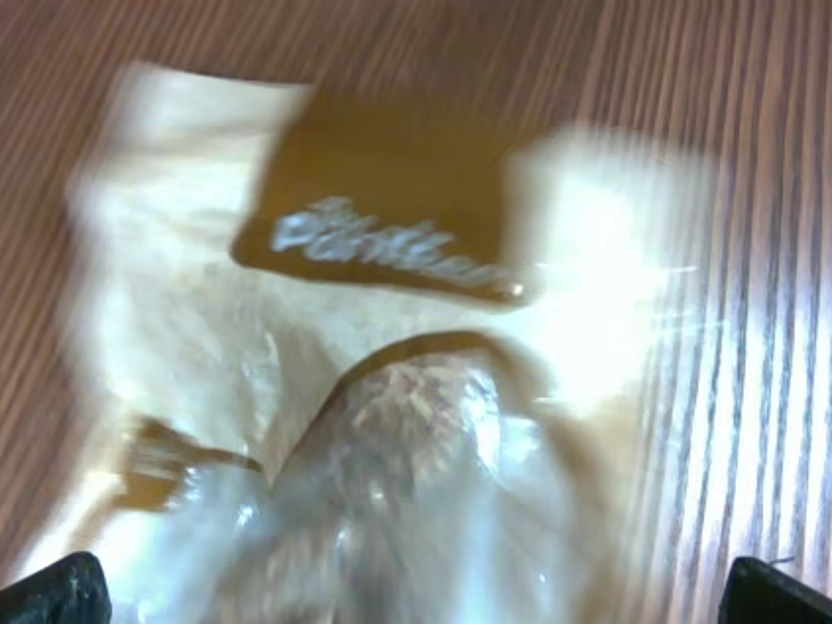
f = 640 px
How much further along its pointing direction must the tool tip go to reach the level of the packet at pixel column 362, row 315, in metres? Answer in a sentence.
The forward offset of the packet at pixel column 362, row 315 from the gripper's fingertips along the approach axis is 0.100 m.
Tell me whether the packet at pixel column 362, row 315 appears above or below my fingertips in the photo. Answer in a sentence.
In the photo, the packet at pixel column 362, row 315 is above the fingertips.
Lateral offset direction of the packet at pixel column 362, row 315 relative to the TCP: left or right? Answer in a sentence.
To line up with the packet at pixel column 362, row 315, the gripper must shift left.
